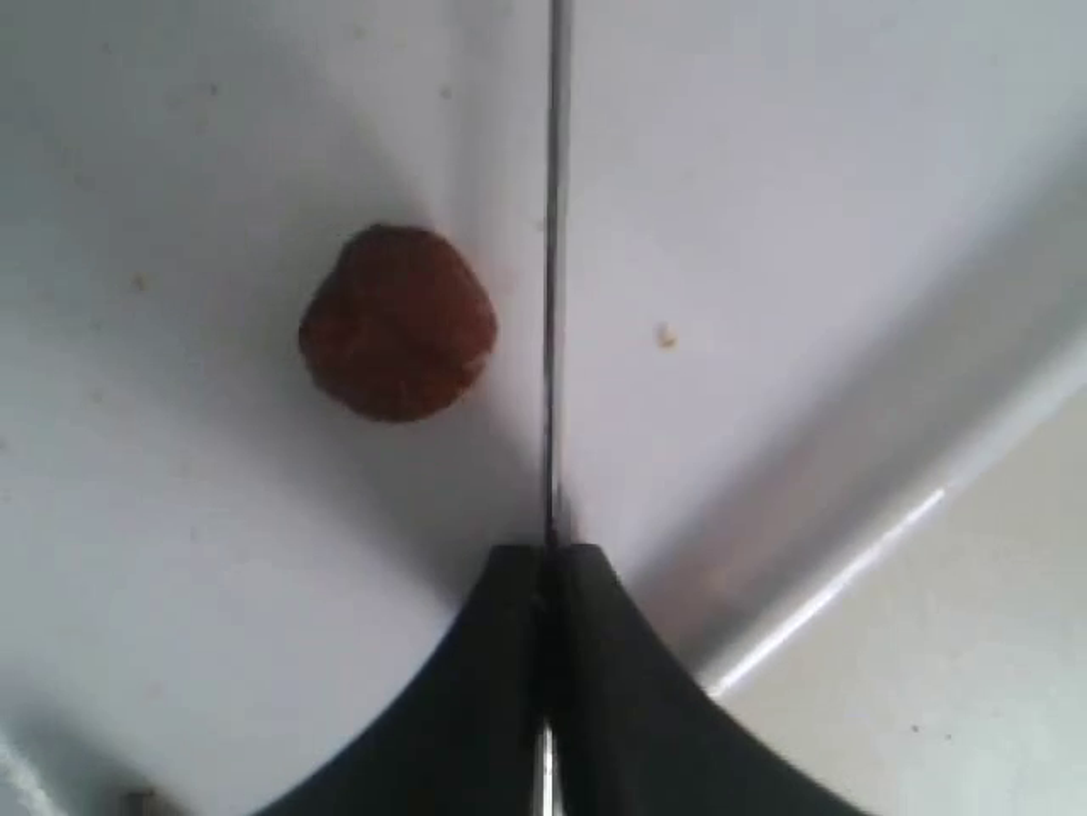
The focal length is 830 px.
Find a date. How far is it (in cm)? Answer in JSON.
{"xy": [399, 325], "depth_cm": 10.2}
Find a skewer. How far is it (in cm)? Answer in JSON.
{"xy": [556, 255], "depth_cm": 11.2}
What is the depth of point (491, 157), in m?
0.109
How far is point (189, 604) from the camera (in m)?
0.127
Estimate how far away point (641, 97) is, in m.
0.107
